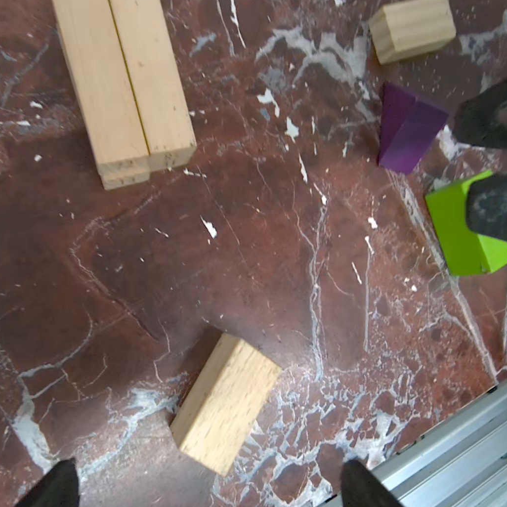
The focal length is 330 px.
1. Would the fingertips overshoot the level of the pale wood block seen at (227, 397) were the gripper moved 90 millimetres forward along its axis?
Yes.
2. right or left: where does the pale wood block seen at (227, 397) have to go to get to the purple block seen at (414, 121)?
Right.
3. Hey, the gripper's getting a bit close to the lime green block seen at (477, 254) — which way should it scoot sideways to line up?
Right.
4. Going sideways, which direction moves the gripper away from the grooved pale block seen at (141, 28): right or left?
Right.
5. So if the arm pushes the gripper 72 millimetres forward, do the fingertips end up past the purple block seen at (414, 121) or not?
No.
